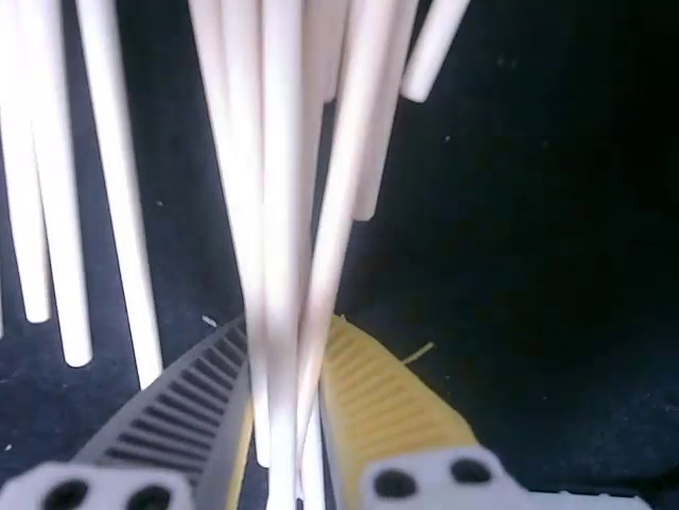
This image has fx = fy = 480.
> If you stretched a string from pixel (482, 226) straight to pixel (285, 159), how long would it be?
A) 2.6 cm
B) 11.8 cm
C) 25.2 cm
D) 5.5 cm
D) 5.5 cm
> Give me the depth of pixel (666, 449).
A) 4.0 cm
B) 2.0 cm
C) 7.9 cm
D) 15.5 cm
D) 15.5 cm
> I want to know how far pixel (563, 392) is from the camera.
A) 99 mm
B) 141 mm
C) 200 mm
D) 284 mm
B) 141 mm
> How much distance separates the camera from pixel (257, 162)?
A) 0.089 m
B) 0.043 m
A) 0.089 m
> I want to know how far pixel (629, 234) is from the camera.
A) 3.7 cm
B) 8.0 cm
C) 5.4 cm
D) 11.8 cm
D) 11.8 cm
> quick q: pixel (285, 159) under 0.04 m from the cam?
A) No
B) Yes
A) No
